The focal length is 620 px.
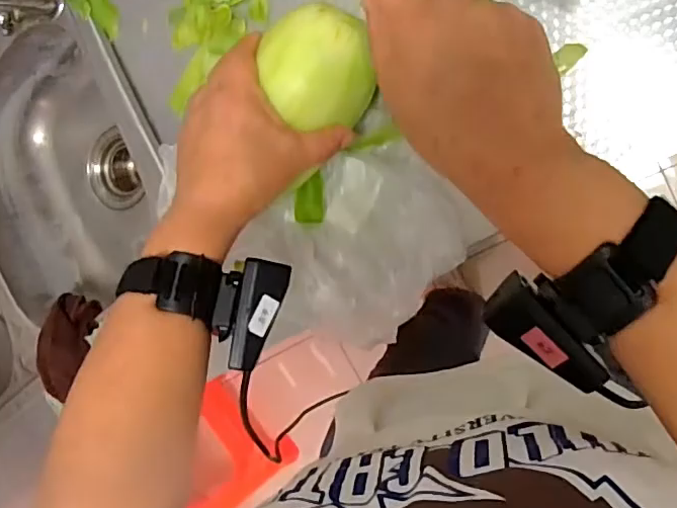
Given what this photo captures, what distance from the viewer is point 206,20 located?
521 mm

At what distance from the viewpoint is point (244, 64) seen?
16.09 inches

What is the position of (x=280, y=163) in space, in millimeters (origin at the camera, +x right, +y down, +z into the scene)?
(-38, -59, 401)

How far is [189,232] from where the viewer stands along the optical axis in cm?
35.9

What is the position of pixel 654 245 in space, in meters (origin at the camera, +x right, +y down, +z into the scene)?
(0.136, -0.009, 0.247)

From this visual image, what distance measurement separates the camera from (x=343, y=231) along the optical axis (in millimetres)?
489

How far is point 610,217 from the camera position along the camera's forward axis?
10.02 inches

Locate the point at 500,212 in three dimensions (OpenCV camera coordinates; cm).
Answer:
(7.2, -2.0, 27.7)

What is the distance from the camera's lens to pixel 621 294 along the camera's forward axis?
253 millimetres

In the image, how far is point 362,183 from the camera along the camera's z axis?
1.585 ft

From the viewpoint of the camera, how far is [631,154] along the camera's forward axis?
107.6cm

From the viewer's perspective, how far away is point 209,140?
15.20 inches
